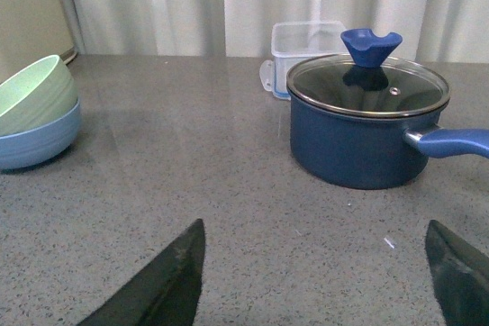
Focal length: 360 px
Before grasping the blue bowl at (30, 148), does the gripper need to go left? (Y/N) Y
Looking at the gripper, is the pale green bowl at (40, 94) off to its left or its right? left
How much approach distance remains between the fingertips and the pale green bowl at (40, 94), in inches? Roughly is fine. 10 inches
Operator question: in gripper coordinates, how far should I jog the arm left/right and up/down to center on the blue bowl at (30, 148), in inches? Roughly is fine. 10 inches left and 4 inches down
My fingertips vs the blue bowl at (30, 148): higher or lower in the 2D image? lower
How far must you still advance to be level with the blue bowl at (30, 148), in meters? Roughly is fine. 0.24 meters
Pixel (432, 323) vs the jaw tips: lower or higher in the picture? lower
